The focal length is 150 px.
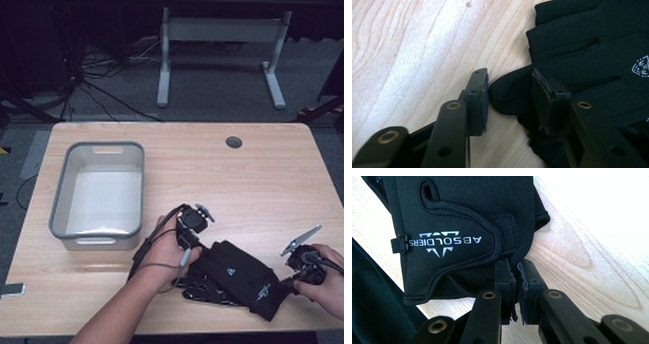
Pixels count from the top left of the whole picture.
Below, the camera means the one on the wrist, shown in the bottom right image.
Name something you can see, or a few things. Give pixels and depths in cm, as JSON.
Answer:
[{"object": "glove", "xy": [467, 218], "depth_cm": 7.5}]

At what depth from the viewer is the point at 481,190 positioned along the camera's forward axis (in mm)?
74

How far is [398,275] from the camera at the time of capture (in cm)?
13.1

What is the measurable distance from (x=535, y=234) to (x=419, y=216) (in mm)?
73

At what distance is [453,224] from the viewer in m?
0.076

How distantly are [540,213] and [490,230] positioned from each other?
0.100 feet

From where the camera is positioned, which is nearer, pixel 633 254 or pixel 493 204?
pixel 493 204

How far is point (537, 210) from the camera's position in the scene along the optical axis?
83mm

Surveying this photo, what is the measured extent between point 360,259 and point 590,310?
0.677 ft

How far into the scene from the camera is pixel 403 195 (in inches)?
3.08

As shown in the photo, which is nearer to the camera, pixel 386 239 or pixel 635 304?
pixel 635 304

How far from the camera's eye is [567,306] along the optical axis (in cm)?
6.1

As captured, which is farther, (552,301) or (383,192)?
(383,192)

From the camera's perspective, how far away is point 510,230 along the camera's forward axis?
7.9 cm

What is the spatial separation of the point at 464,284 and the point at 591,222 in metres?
0.092

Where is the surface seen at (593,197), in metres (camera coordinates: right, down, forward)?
(0.062, -0.041, 0.099)

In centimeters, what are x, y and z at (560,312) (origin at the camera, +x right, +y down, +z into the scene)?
(2.3, 2.0, 5.8)

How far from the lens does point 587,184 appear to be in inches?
3.93
